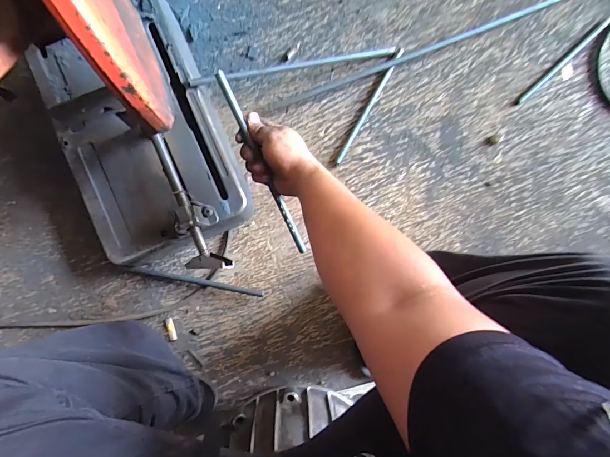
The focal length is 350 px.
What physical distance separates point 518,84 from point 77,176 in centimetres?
82.9

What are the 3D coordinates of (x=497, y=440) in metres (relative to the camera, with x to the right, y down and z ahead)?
(0.095, 0.105, 0.166)

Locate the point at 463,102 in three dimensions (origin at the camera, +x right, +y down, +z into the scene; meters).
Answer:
(0.308, -0.245, 0.688)

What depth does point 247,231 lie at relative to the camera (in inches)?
25.95

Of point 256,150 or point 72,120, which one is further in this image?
point 72,120

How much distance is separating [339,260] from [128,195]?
0.428 metres

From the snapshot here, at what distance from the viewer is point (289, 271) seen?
2.145ft

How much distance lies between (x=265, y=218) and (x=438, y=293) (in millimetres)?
431

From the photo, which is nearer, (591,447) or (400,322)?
(591,447)

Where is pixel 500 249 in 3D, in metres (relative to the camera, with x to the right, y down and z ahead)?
(0.376, 0.041, 0.664)

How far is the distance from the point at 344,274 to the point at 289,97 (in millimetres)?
468

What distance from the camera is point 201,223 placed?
0.577m

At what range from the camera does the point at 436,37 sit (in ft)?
2.280

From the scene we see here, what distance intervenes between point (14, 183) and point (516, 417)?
831 mm

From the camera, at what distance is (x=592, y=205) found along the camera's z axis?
682 mm

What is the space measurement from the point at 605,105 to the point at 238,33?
72.9cm

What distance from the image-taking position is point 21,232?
640 mm

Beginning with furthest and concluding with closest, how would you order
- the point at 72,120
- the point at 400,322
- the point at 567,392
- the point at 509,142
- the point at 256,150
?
the point at 509,142 → the point at 72,120 → the point at 256,150 → the point at 400,322 → the point at 567,392

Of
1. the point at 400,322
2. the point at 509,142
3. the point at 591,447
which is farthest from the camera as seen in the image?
the point at 509,142

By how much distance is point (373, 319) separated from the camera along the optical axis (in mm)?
283

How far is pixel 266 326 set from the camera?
0.644 metres

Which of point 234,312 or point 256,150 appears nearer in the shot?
point 256,150

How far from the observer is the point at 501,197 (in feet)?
2.220
